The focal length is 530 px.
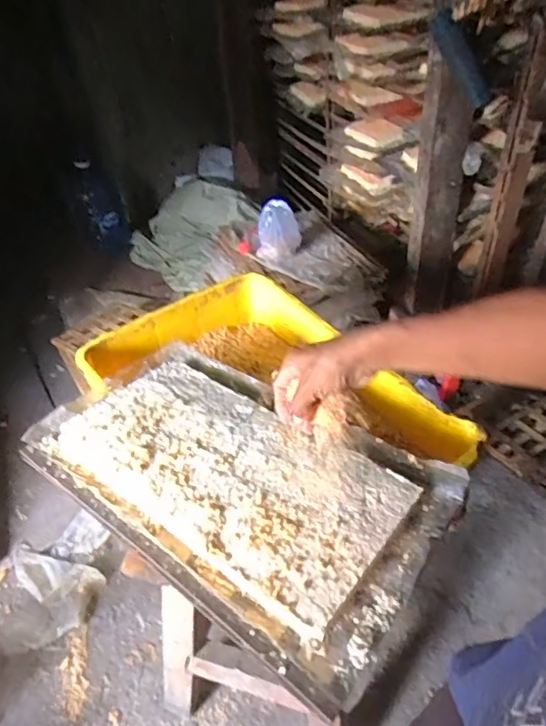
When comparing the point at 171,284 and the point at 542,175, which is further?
the point at 171,284

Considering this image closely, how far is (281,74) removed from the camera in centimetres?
209.8

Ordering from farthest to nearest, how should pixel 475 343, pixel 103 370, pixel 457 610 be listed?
1. pixel 457 610
2. pixel 103 370
3. pixel 475 343

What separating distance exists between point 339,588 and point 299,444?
0.20 metres

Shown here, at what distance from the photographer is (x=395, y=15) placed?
1498 mm

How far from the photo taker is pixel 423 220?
1.47m

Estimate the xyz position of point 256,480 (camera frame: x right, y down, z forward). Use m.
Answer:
(-0.021, 0.149, 0.671)

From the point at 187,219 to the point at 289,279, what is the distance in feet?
3.46

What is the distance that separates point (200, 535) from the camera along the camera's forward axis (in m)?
0.62

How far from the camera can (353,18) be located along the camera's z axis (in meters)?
1.61

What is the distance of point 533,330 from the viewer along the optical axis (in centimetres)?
45.8

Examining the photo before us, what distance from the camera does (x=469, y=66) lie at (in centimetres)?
120.4

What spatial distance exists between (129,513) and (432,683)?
3.172 ft

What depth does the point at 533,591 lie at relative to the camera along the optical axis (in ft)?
4.54

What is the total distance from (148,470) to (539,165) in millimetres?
1462

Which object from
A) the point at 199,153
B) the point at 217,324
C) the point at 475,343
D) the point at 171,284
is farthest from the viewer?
the point at 199,153

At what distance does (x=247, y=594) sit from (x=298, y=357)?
26.9cm

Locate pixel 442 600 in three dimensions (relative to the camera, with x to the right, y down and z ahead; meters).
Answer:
(0.440, 0.617, 1.386)

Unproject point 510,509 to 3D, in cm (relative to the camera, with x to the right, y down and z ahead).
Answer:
(69.1, 42.6, 154.9)

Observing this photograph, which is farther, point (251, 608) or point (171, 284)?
point (171, 284)

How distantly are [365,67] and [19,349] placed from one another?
183.2 cm

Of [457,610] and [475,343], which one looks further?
[457,610]

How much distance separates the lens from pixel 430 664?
127.7 cm
